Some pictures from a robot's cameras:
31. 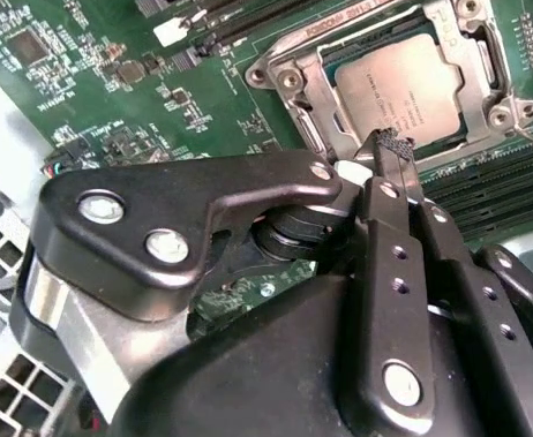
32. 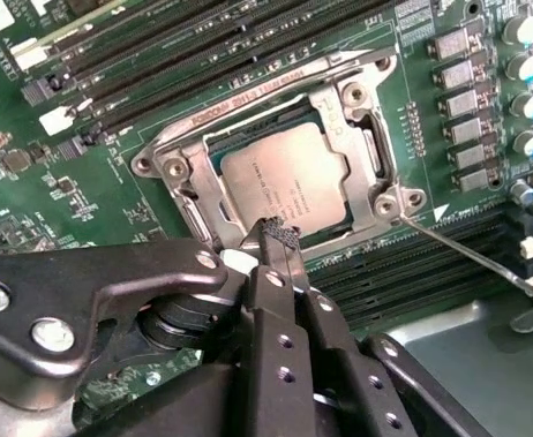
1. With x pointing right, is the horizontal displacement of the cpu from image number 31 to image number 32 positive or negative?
negative
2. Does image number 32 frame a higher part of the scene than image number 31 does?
yes
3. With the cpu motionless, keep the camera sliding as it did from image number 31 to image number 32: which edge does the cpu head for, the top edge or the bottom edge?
the bottom edge
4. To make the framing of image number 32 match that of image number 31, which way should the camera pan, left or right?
left
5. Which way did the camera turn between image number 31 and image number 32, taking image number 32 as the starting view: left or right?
left
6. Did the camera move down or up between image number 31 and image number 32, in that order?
up
